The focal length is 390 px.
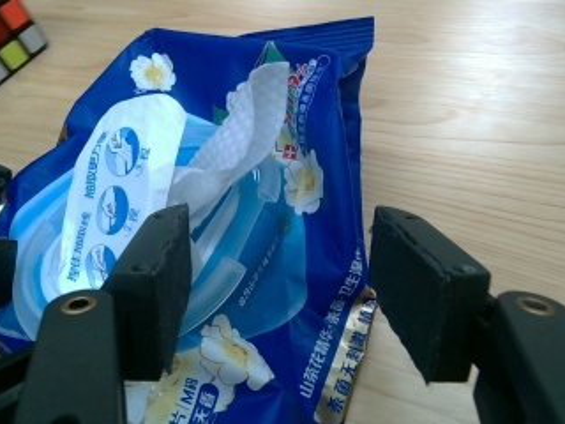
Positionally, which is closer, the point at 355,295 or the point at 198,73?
the point at 355,295

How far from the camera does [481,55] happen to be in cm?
21.2

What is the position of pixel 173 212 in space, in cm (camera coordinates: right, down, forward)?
(-2.5, 0.0, 8.5)

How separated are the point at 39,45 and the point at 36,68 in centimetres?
2.3

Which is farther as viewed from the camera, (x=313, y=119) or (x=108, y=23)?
(x=108, y=23)

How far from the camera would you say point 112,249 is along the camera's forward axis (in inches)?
3.61

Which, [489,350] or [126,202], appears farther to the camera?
[126,202]

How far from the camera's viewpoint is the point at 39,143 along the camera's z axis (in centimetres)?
20.7

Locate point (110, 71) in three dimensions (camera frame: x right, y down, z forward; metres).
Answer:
(-0.078, -0.064, 0.168)

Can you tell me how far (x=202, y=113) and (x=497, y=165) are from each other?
126 mm

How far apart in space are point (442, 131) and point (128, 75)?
146 mm

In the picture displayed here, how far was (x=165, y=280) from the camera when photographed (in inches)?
2.69

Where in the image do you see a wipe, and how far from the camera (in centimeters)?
[244,124], 10.2 centimeters

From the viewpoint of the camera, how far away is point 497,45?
21.6 cm

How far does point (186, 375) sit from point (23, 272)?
0.06m

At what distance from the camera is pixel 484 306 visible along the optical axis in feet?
0.23

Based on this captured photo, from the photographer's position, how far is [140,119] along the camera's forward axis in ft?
0.31

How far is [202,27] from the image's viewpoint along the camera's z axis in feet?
0.85
